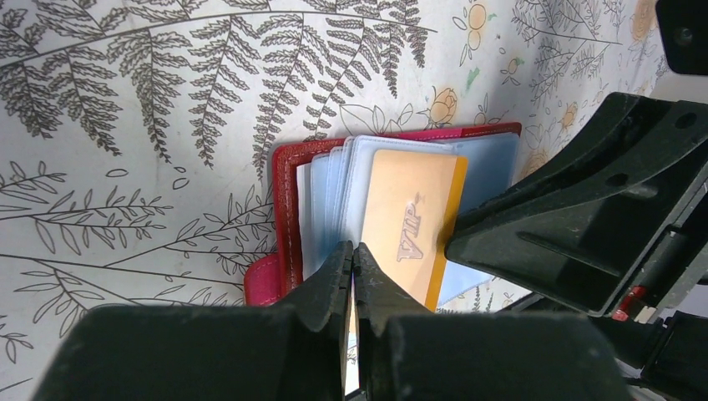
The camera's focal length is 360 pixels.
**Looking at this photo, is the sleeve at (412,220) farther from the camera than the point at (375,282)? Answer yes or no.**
Yes

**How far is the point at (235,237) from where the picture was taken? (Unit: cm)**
13 cm

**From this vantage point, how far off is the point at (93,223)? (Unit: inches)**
4 in

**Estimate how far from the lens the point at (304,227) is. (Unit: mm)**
137 mm

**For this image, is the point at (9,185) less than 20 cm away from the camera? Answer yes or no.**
Yes

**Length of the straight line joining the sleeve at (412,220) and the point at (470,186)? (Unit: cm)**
4 cm

